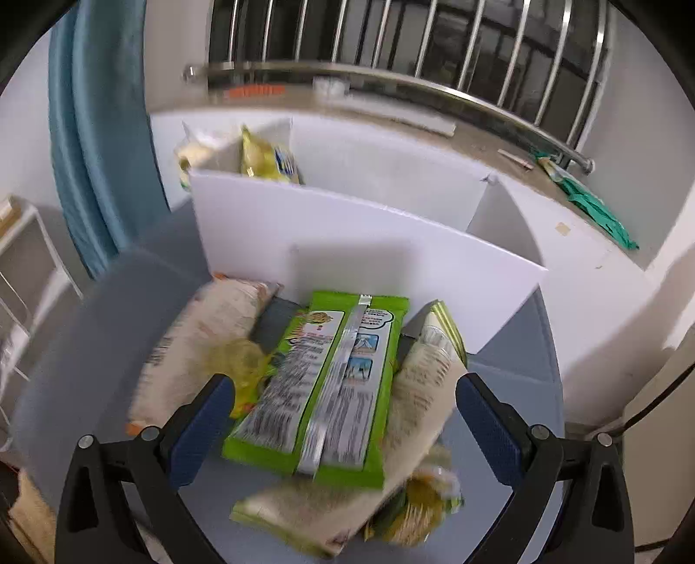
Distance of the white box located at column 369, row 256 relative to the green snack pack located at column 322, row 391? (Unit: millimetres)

approx. 101 millimetres

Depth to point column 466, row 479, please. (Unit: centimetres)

approx. 16.1 centimetres

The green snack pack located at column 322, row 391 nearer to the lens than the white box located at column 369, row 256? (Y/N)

Y

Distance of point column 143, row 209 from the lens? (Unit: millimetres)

approx. 500 millimetres

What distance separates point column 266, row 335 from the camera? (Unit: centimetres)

approx. 22.4 centimetres

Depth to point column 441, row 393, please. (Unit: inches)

approx. 5.8 inches

